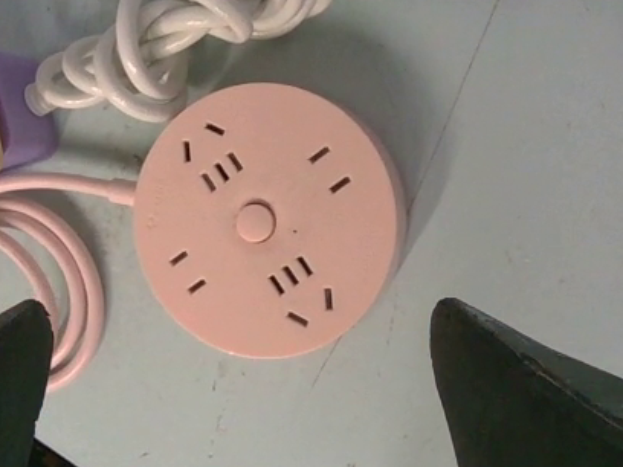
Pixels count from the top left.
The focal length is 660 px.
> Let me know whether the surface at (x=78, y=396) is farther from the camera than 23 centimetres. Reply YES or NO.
YES.
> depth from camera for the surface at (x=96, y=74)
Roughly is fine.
About 23 centimetres.
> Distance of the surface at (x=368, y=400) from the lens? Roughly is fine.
About 26 centimetres.
